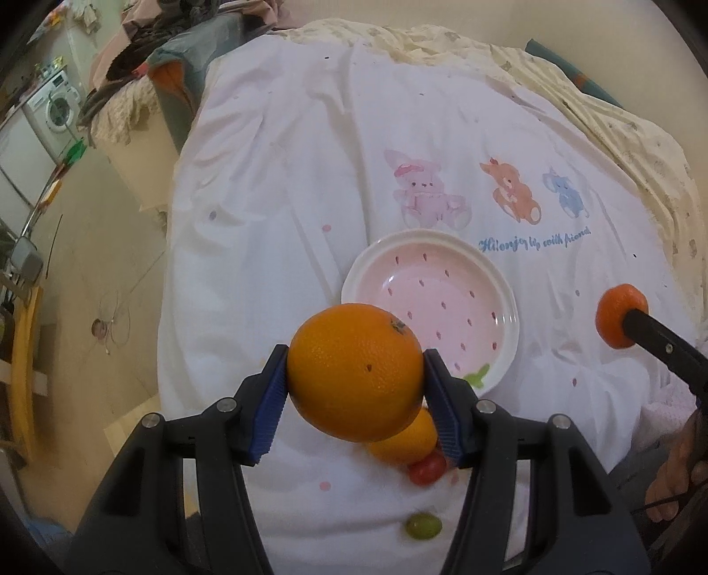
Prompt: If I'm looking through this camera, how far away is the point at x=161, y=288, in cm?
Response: The point at x=161, y=288 sits about 76.3 centimeters away.

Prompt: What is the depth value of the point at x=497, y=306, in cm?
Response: The depth is 29.1 centimeters.

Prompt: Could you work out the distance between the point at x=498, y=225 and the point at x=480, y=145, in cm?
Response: It comes to 19.8 centimeters.

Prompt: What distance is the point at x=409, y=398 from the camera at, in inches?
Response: I'd estimate 3.8 inches.

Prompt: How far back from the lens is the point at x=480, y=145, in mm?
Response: It's roughly 430 millimeters from the lens.

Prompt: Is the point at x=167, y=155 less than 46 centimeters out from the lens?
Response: No.

